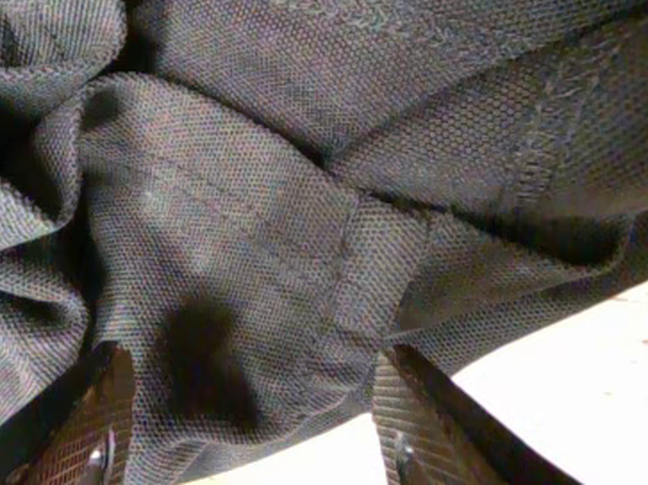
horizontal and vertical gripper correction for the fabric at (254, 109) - right 0.000 meters / up 0.034 meters
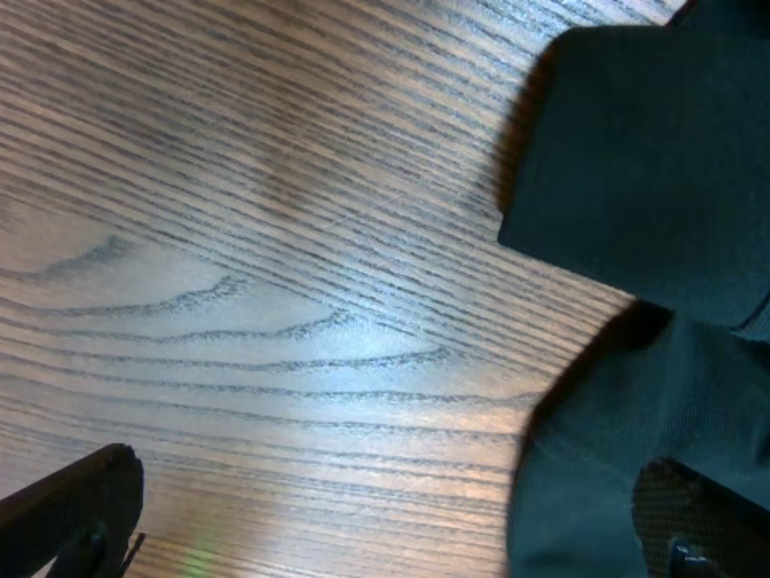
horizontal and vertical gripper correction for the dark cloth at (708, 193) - right 0.070 meters / up 0.041 meters
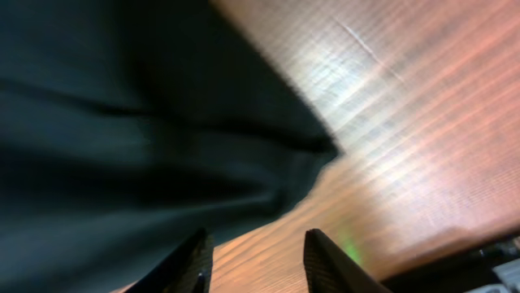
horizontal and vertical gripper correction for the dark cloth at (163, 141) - left 0.039 meters / up 0.028 meters
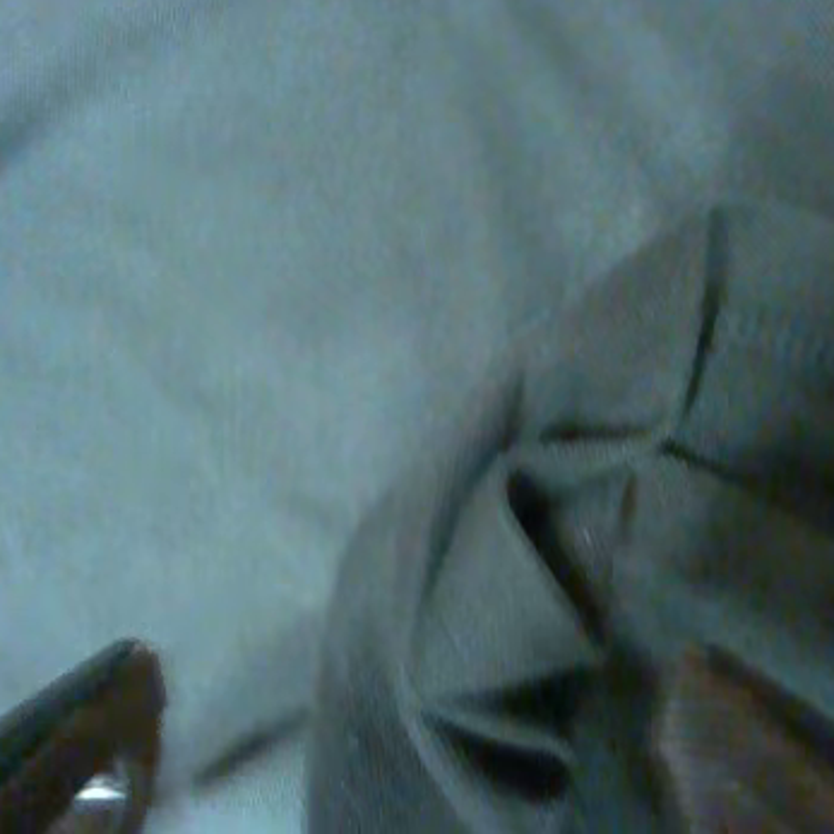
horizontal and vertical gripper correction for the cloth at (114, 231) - left 0.065 meters / up 0.034 meters
